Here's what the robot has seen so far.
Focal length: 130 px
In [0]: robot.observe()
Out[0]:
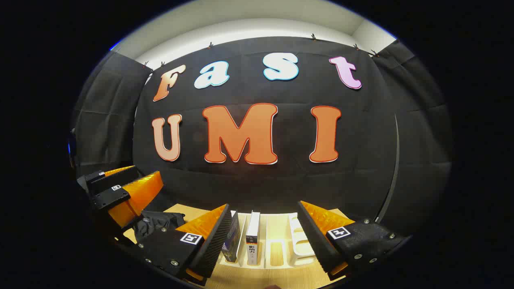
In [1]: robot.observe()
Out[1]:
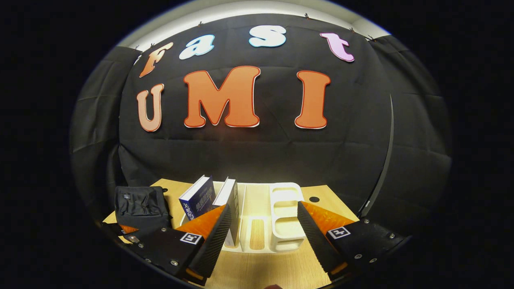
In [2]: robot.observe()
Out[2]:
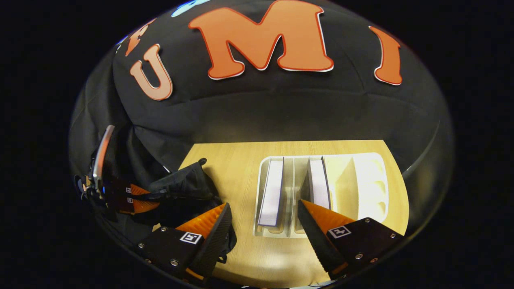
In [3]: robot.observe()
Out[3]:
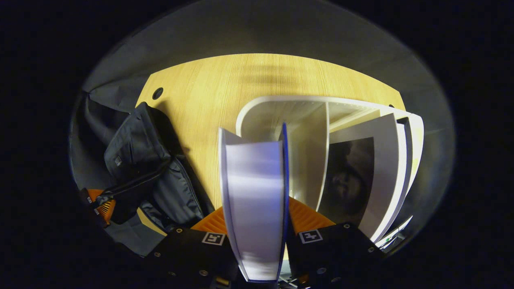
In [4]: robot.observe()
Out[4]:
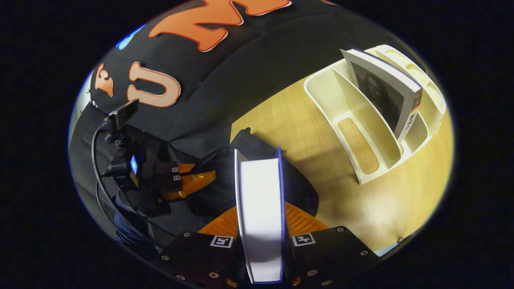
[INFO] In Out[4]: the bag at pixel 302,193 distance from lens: 29.8 cm
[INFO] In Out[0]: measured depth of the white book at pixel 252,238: 25.7 cm
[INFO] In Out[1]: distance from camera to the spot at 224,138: 58.2 cm
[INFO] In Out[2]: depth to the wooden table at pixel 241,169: 54.6 cm
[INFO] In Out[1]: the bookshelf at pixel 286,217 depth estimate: 29.2 cm
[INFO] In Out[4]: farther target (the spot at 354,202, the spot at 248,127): The spot at 248,127
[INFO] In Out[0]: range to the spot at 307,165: 59.0 cm
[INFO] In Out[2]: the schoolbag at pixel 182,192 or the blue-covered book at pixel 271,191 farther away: The schoolbag
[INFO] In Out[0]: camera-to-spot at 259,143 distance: 58.9 cm
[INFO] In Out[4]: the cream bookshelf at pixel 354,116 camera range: 28.6 cm
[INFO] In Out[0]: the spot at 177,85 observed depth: 62.8 cm
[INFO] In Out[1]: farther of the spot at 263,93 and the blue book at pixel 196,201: The spot at 263,93
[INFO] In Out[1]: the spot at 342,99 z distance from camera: 50.6 cm
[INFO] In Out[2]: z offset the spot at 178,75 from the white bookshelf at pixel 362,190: 10.9 cm
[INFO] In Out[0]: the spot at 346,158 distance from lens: 57.0 cm
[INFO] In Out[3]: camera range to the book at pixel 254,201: 8.5 cm
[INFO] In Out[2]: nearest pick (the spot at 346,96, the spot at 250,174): The spot at 346,96
